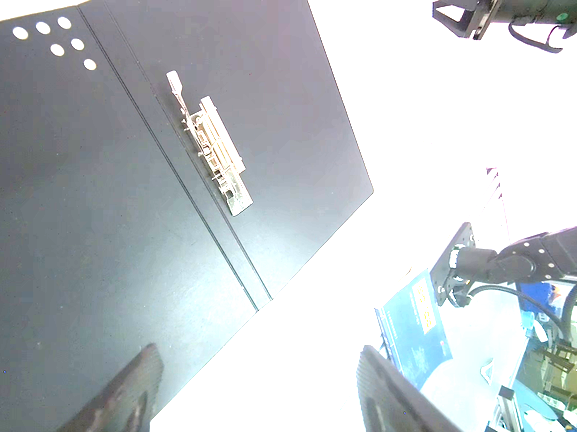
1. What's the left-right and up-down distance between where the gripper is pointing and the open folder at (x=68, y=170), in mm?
Shift it 145 mm to the left and 33 mm up.
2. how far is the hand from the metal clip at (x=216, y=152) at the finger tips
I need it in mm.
It measures 182 mm.
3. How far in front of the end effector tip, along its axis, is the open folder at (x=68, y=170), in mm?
127 mm forward.
